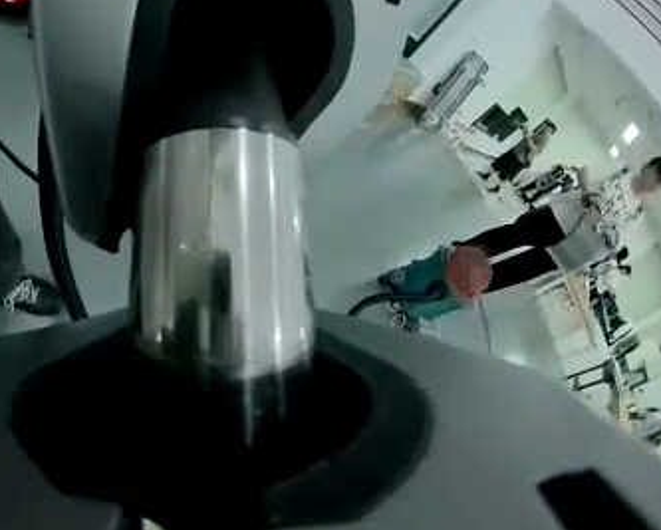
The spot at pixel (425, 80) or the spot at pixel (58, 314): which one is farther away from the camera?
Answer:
spot at pixel (425, 80)
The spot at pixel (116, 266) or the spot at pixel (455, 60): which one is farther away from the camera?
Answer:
spot at pixel (455, 60)
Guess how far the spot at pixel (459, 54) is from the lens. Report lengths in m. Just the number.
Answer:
3.00
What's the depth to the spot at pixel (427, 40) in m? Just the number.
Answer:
2.87
